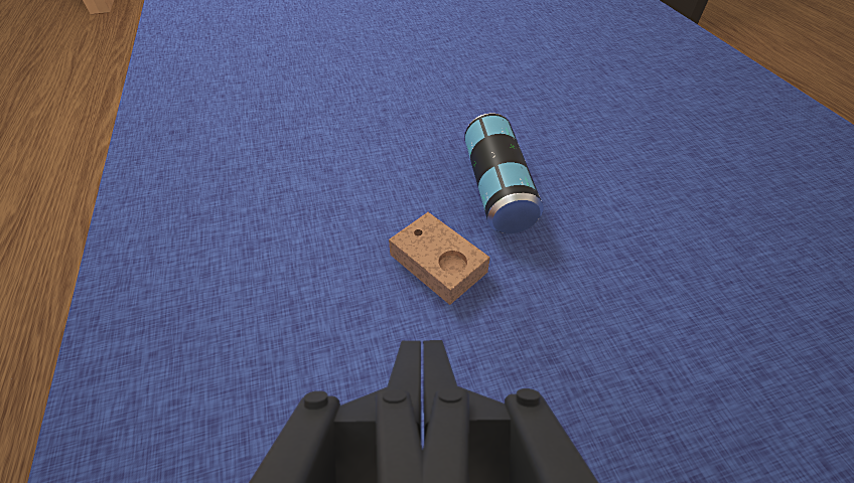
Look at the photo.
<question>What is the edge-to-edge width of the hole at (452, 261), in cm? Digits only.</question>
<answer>2.5</answer>
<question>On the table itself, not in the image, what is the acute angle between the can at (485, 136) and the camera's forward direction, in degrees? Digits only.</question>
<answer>7</answer>
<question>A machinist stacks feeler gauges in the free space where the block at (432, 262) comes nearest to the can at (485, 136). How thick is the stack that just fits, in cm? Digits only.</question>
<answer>3.2</answer>
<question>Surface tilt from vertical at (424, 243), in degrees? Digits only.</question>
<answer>90</answer>
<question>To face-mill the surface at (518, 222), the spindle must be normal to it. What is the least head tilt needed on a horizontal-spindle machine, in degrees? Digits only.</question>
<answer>0</answer>
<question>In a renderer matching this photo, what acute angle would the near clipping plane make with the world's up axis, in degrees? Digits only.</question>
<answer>49</answer>
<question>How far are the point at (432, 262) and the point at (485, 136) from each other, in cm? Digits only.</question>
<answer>15.5</answer>
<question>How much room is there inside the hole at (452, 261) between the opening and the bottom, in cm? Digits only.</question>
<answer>0.7</answer>
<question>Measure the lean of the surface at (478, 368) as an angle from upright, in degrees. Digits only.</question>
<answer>90</answer>
